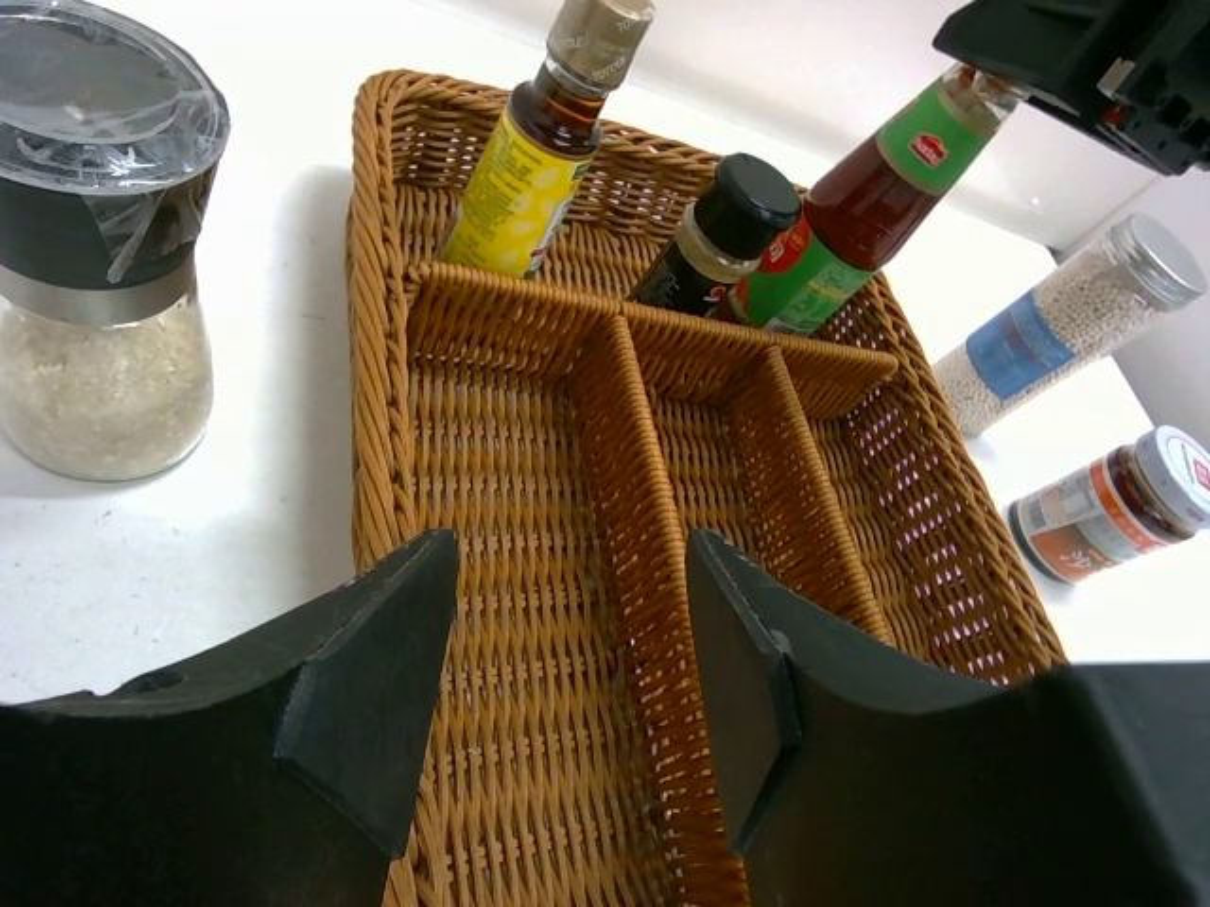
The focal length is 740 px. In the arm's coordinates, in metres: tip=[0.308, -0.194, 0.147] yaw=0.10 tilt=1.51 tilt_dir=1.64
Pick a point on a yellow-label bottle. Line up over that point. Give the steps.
Yellow-label bottle: pixel (543, 142)
Spot straight below the gripper: (402, 718)
Gap right in the image ≈ -0.004 m
Gap up in the image ≈ 0.170 m
Image right, in the arm's axes = (cos(yaw), sin(yaw)) = (cos(0.10), sin(0.10)) = (0.995, 0.100)
Image up, in the arm's axes = (-sin(yaw), cos(yaw)) = (-0.100, 0.995)
Move = gap right × image right + gap up × image up = -0.004 × (0.995, 0.100) + 0.170 × (-0.100, 0.995) = (-0.021, 0.169) m
Target = tip + move = (0.308, -0.194) + (-0.021, 0.169) = (0.287, -0.025) m
Length of the move = √((-0.021)² + 0.169²) = 0.170 m
Already lined up (within 0.02 m)? 0.170 ≥ 0.02, so no
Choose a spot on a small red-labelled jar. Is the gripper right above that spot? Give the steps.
Small red-labelled jar: pixel (1137, 501)
Spot straight below the gripper: (402, 718)
Gap right in the image ≈ 0.368 m
Gap up in the image ≈ 0.143 m
Image right, in the arm's axes = (cos(yaw), sin(yaw)) = (cos(0.10), sin(0.10)) = (0.995, 0.100)
Image up, in the arm's axes = (-sin(yaw), cos(yaw)) = (-0.100, 0.995)
Move = gap right × image right + gap up × image up = 0.368 × (0.995, 0.100) + 0.143 × (-0.100, 0.995) = (0.352, 0.179) m
Target = tip + move = (0.308, -0.194) + (0.352, 0.179) = (0.660, -0.015) m
Length of the move = √(0.352² + 0.179²) = 0.395 m
Lined up (within 0.02 m)? 0.395 ≥ 0.02, so no
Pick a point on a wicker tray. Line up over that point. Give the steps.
Wicker tray: pixel (556, 420)
Spot straight below the gripper: (402, 718)
Gap right in the image ≈ 0.048 m
Gap up in the image ≈ 0.136 m
Image right, in the arm's axes = (cos(yaw), sin(yaw)) = (cos(0.10), sin(0.10)) = (0.995, 0.100)
Image up, in the arm's axes = (-sin(yaw), cos(yaw)) = (-0.100, 0.995)
Move = gap right × image right + gap up × image up = 0.048 × (0.995, 0.100) + 0.136 × (-0.100, 0.995) = (0.034, 0.140) m
Target = tip + move = (0.308, -0.194) + (0.034, 0.140) = (0.342, -0.054) m
Length of the move = √(0.034² + 0.140²) = 0.144 m
Already lined up (within 0.02 m)? 0.144 ≥ 0.02, so no
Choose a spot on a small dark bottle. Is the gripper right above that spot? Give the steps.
Small dark bottle: pixel (749, 203)
Spot straight below the gripper: (402, 718)
Gap right in the image ≈ 0.083 m
Gap up in the image ≈ 0.182 m
Image right, in the arm's axes = (cos(yaw), sin(yaw)) = (cos(0.10), sin(0.10)) = (0.995, 0.100)
Image up, in the arm's axes = (-sin(yaw), cos(yaw)) = (-0.100, 0.995)
Move = gap right × image right + gap up × image up = 0.083 × (0.995, 0.100) + 0.182 × (-0.100, 0.995) = (0.064, 0.189) m
Target = tip + move = (0.308, -0.194) + (0.064, 0.189) = (0.372, -0.005) m
Length of the move = √(0.064² + 0.189²) = 0.200 m
Lined up (within 0.02 m)? 0.200 ≥ 0.02, so no
